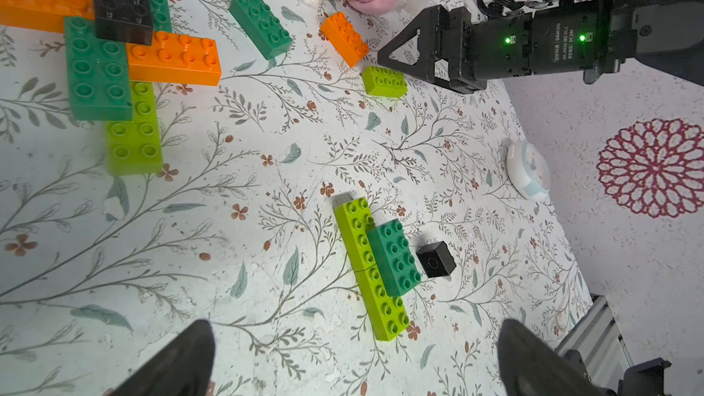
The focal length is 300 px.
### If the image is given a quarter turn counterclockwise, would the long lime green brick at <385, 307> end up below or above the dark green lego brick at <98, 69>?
above

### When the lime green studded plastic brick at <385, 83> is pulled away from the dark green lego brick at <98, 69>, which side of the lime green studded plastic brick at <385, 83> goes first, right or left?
right

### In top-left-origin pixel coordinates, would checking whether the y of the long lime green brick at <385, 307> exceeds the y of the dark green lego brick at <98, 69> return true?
yes

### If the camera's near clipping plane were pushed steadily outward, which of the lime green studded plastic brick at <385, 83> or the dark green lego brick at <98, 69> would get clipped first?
the dark green lego brick

